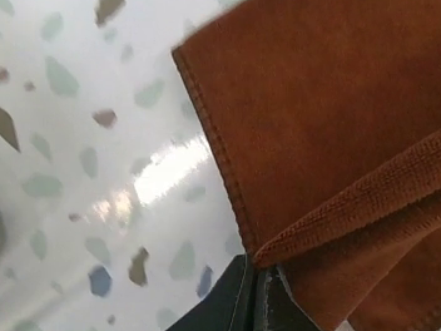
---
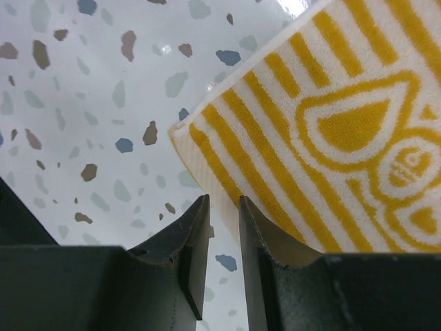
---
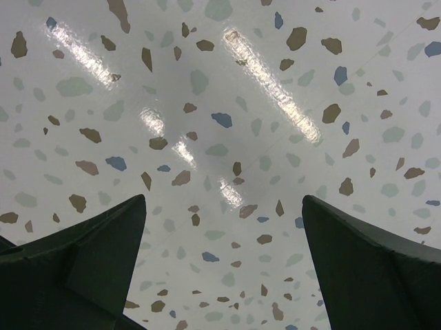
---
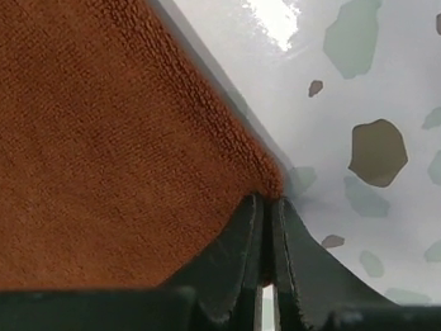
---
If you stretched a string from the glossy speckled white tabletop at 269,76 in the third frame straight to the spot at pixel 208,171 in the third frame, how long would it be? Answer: 9.9 cm
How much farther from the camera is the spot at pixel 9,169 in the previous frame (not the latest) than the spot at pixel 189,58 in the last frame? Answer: 10.9 cm
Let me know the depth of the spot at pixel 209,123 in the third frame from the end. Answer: 17.7 cm
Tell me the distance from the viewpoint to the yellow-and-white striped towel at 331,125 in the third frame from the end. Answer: 15.4 cm
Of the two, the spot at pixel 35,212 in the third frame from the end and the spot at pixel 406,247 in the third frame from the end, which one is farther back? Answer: the spot at pixel 35,212 in the third frame from the end
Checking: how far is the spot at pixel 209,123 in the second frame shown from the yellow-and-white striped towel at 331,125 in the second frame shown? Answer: 7.5 cm
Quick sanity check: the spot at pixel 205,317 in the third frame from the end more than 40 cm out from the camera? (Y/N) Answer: N
